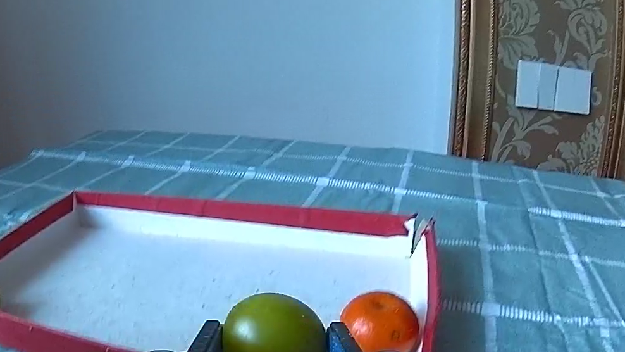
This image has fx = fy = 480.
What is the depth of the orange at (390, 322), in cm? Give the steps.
Real span ~ 4.4 cm
Edges: (340, 322), (419, 322)
Span in the image = 419 - 340 = 79 px
Distance from the camera = focal length * real span / span in the image = 480 * 4.4 / 79 = 26.7 cm
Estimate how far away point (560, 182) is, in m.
0.549
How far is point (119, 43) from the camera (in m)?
0.893
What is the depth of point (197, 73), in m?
0.903
